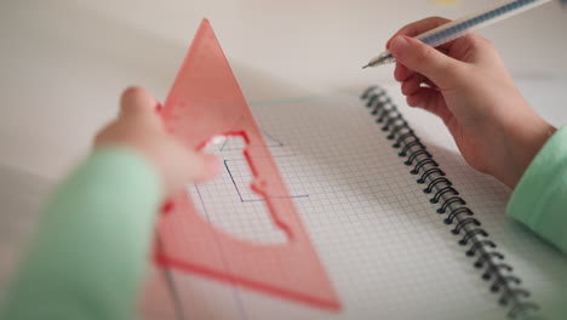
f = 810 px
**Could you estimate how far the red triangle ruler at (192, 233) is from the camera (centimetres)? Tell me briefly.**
About 35.1 cm.

